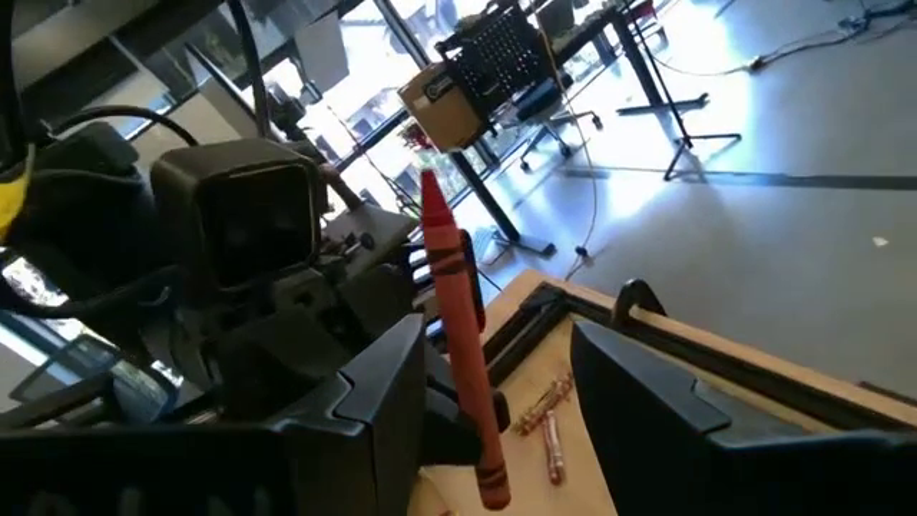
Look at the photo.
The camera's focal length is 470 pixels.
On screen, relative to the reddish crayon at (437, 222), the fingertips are lower.
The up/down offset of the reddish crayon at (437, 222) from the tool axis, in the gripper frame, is 2.6 cm up.
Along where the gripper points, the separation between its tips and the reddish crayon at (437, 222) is 0.6 cm.
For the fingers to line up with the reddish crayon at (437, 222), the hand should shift 1.7 cm left.
